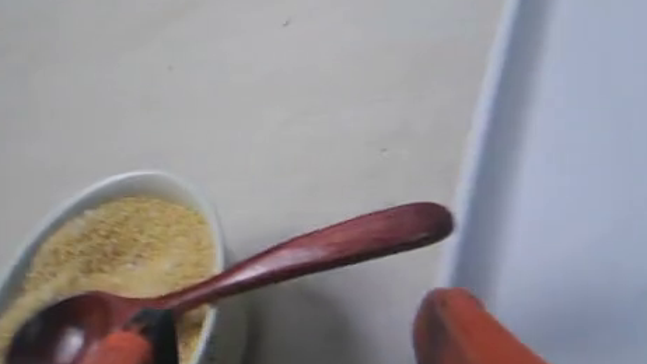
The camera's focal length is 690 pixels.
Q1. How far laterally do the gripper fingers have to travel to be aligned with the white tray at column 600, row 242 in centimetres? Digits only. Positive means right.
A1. 10.0

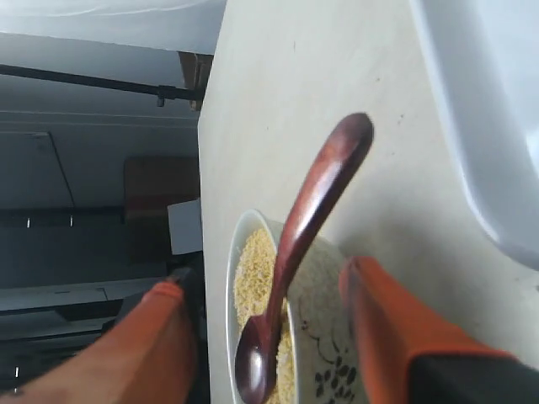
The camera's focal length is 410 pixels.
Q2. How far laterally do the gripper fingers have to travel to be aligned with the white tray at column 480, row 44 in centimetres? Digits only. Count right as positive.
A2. 7.0

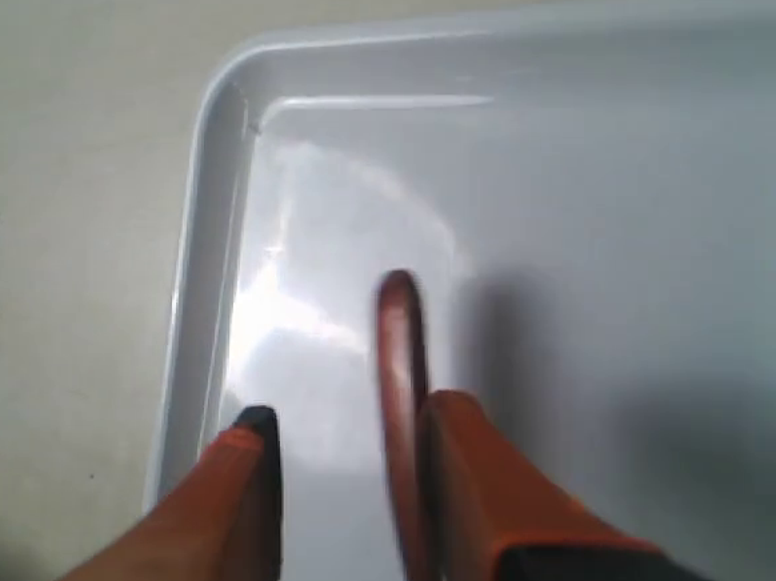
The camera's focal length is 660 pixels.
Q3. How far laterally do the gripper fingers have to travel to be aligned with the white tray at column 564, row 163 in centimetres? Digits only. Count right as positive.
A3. 4.7

